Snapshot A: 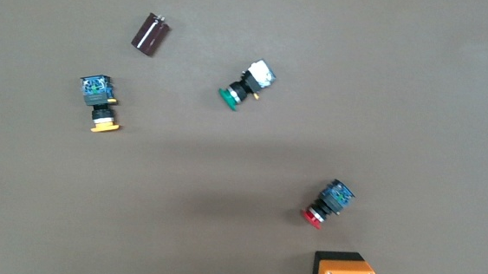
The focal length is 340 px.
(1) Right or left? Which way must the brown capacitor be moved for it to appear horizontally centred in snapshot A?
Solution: right
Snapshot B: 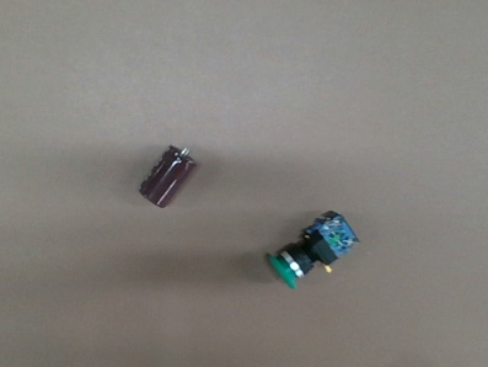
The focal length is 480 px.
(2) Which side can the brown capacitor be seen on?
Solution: left
